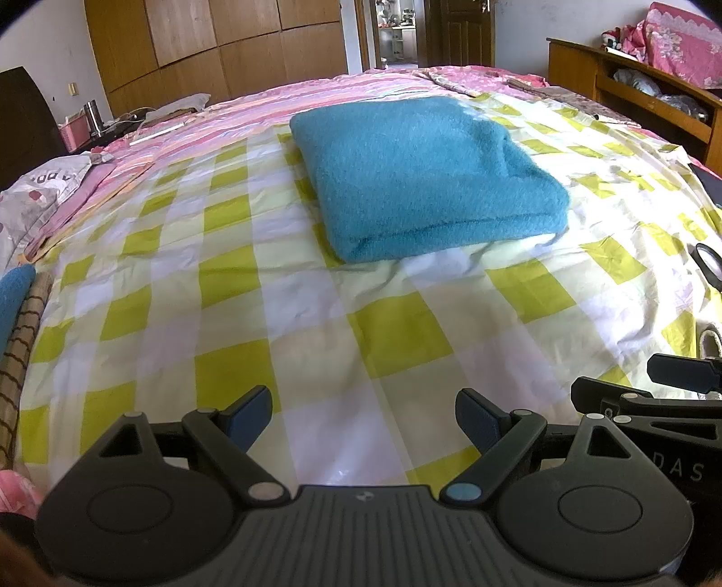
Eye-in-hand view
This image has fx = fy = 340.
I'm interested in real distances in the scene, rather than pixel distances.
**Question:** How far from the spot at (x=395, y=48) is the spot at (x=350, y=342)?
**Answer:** approx 5760 millimeters

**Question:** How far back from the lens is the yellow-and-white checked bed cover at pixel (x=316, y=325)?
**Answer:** Its depth is about 228 millimeters.

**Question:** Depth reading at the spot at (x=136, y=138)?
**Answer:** That's 869 millimeters.

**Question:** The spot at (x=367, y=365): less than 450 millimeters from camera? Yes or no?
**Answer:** yes

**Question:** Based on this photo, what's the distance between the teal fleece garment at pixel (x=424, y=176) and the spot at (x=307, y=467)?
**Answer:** That's roughly 223 millimeters.

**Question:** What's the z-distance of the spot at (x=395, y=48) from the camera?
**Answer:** Maybe 4088 millimeters.

